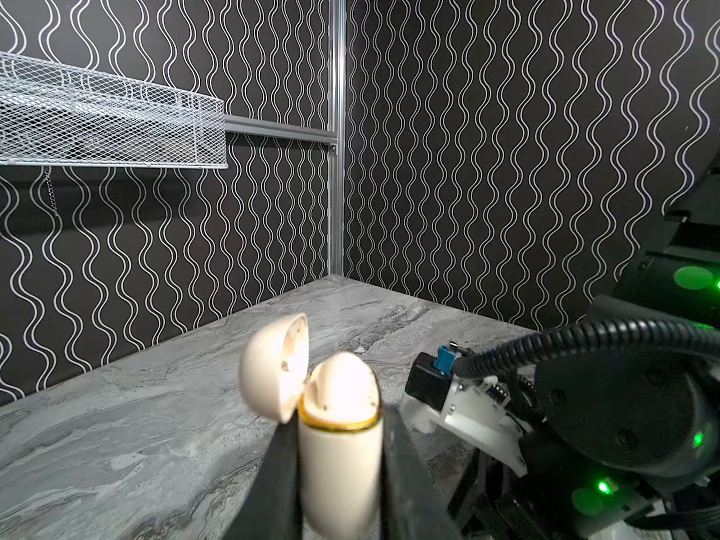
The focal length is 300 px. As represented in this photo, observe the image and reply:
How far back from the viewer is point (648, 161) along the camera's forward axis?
1.772 feet

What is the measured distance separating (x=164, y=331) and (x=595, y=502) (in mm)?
680

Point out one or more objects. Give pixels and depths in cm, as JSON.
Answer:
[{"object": "cream case", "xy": [336, 467], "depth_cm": 7.0}, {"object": "lid", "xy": [273, 370], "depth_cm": 7.2}]

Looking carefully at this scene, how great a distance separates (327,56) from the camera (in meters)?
0.83

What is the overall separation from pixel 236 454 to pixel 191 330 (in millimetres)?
381

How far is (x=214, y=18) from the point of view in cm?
57.7

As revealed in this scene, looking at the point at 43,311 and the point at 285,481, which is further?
the point at 43,311

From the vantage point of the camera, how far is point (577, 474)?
19.7 centimetres

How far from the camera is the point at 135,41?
1.579 ft

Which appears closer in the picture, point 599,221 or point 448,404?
point 448,404

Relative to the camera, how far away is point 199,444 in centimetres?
36.8

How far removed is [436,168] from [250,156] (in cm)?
45.8

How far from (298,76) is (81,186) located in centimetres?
55.1

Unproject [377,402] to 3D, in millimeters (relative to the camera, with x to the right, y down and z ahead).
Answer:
(4, 31, 79)

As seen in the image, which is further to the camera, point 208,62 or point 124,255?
point 208,62

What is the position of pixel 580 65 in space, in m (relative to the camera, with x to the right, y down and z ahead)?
(0.402, -0.351, 0.554)

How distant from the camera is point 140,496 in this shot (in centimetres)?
30.8

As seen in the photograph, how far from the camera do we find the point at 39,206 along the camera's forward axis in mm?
425
